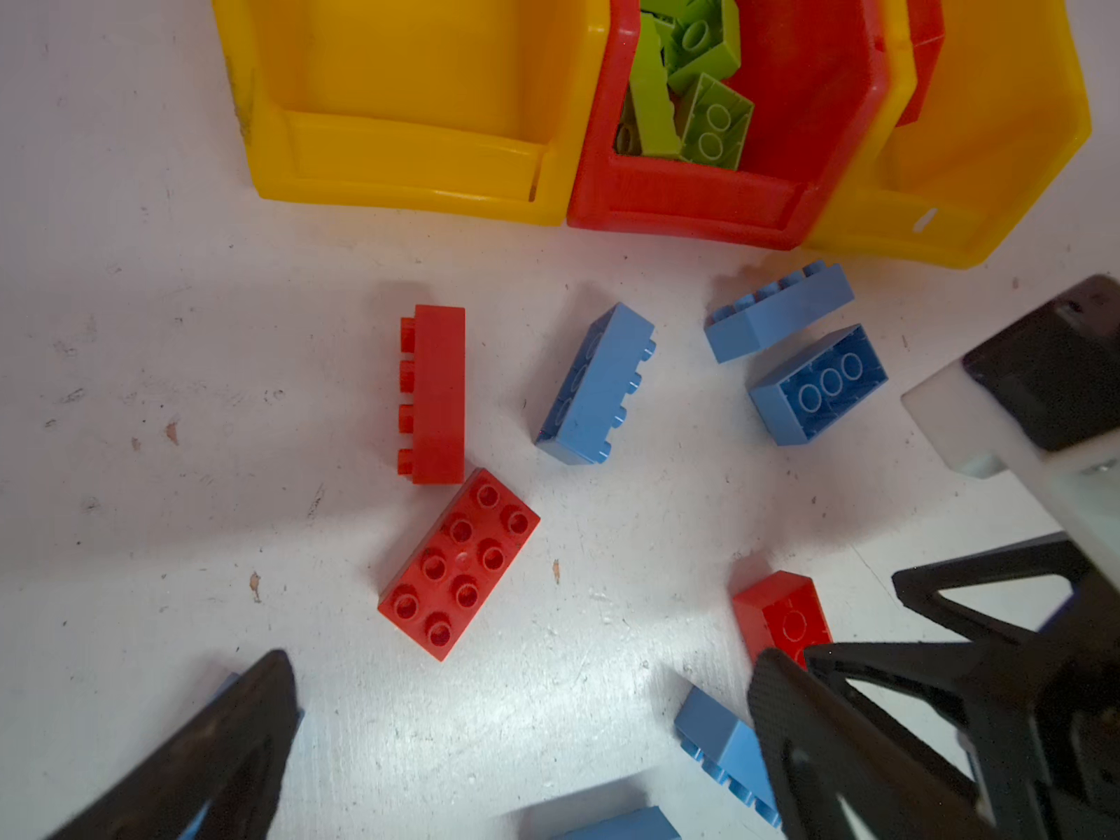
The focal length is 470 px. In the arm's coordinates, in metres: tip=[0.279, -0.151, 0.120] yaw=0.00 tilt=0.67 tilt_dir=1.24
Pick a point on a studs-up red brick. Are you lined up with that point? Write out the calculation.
Studs-up red brick: pixel (458, 564)
Spot straight below the gripper: (459, 594)
Offset right in the picture ~ 0.001 m
Offset up in the picture ~ 0.010 m
Picture right, in the arm's axes = (cos(yaw), sin(yaw)) = (cos(0.00), sin(0.00)) = (1.000, 0.000)
Picture up, in the arm's axes = (-sin(yaw), cos(yaw)) = (0.000, 1.000)
Move = offset right * picture right + offset up * picture up = 0.001 * (1.000, 0.000) + 0.010 * (0.000, 1.000) = (0.001, 0.010) m
New position = tip + move = (0.279, -0.151) + (0.001, 0.010) = (0.280, -0.141) m
Length of the move = sqrt(0.001**2 + 0.010**2) = 0.010 m
Lined up (within 0.02 m)? 0.010 < 0.02, so yes
